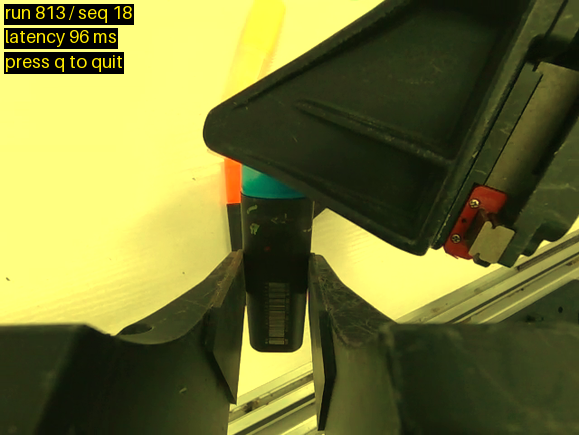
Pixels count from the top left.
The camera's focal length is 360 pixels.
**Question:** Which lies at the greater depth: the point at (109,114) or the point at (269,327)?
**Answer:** The point at (109,114)

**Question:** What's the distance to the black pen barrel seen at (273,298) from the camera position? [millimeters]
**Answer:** About 143 mm

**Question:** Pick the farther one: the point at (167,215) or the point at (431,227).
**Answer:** The point at (167,215)

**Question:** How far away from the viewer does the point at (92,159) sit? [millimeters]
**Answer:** About 227 mm

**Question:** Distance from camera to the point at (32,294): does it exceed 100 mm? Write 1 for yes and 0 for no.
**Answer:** 1

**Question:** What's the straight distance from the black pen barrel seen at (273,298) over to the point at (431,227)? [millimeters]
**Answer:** About 77 mm

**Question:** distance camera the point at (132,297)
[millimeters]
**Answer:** About 235 mm

